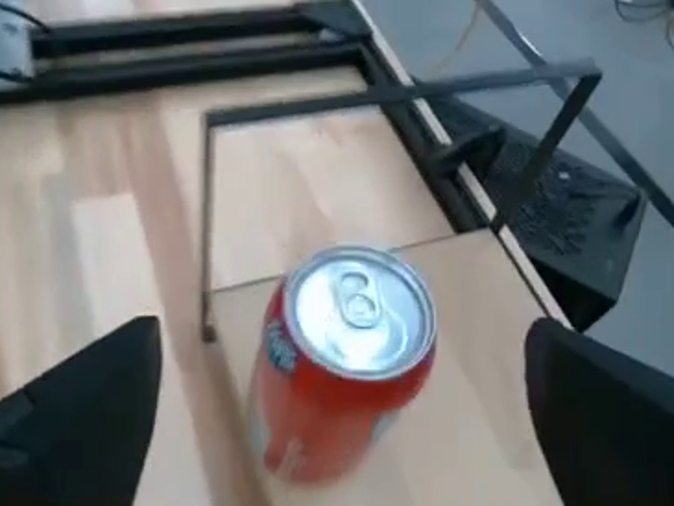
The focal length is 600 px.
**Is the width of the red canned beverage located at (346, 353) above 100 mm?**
no

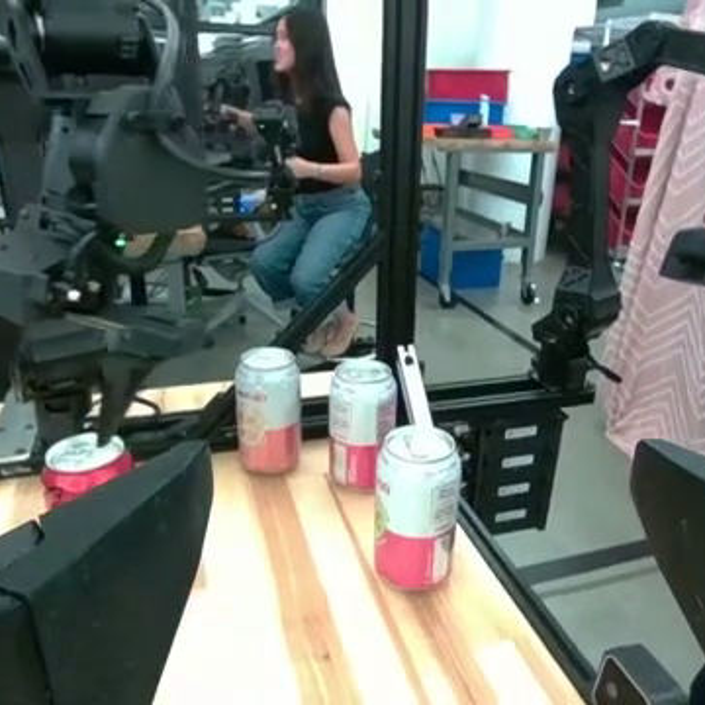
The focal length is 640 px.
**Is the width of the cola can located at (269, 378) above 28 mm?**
yes

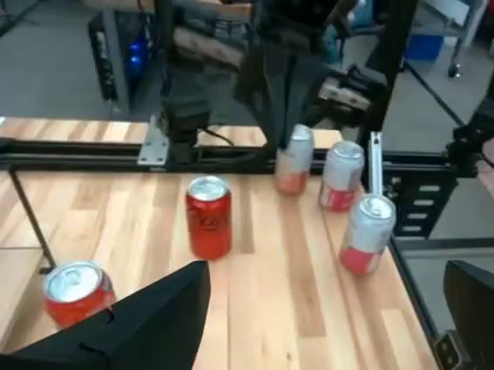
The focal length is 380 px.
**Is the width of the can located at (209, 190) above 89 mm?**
no

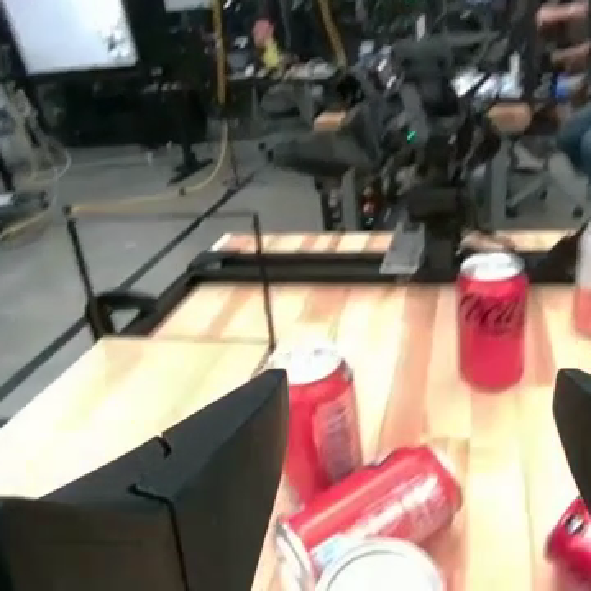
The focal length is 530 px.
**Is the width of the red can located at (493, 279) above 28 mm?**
yes

